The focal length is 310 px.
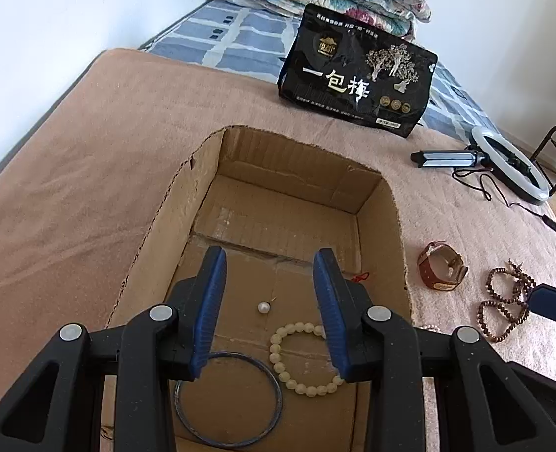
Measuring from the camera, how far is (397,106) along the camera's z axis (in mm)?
429

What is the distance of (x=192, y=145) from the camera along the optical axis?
0.324 meters

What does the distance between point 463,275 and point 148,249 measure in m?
0.302

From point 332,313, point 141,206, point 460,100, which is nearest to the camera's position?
point 332,313

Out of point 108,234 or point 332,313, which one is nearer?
point 332,313

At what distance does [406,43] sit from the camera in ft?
1.218

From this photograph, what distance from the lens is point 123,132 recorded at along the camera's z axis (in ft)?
1.004

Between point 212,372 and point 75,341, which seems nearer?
point 75,341

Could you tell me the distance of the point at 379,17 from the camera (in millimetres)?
852

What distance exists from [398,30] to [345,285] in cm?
113.7

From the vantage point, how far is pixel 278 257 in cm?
26.2

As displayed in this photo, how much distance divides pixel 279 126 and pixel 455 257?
0.279 m

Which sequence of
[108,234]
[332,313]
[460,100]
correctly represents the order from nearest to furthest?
1. [332,313]
2. [108,234]
3. [460,100]

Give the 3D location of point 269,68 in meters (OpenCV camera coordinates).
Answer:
(-0.015, -0.299, 0.526)

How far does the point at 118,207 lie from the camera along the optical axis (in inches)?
9.78

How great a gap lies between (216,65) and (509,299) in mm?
592

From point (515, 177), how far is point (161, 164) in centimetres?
62.4

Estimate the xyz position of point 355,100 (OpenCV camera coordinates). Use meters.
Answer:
(0.119, -0.185, 0.421)

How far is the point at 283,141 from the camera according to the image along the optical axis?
274 millimetres

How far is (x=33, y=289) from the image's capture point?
0.178m

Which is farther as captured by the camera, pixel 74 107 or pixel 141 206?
pixel 74 107

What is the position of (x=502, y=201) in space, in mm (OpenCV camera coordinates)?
(413, -27, 450)

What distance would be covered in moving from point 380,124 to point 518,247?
31.0cm
